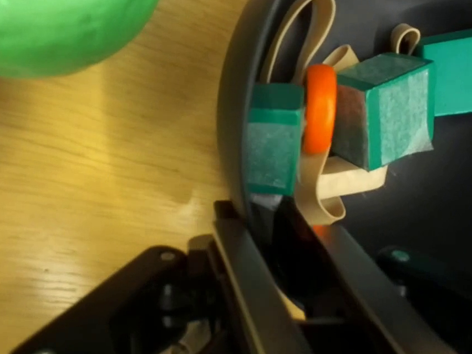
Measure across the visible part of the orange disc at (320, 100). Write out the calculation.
Actual span ~ 3.8 cm
Opposite edges: (318, 153), (322, 63)
Apparent span = sqrt((322 - 318)**2 + (153 - 63)**2) = 90 px
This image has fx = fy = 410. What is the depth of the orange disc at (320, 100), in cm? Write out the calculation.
Depth = focal length * actual span / apparent span = 410 * 3.8 / 90 = 17.3 cm
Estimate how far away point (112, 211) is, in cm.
18.3
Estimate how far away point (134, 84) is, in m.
0.17
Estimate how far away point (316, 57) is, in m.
0.19
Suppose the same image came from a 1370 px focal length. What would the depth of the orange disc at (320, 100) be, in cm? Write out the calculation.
Depth = focal length * actual span / apparent span = 1370 * 3.8 / 90 = 57.8 cm
